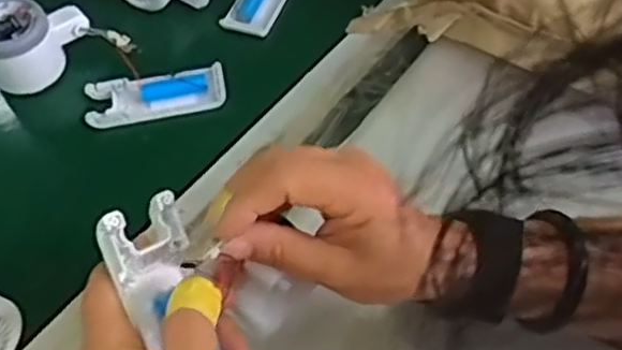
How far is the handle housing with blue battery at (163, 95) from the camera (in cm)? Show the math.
Edges: (84, 115), (226, 91)
Physical size ≈ 11.2 cm
Size in pixels = √((226 − 84)² + (115 − 91)²) = 144 px
Focal length ≈ 740 px
Depth = focal length × physical size / size in pixels = 740 × 11.2 / 144 = 57.6 cm
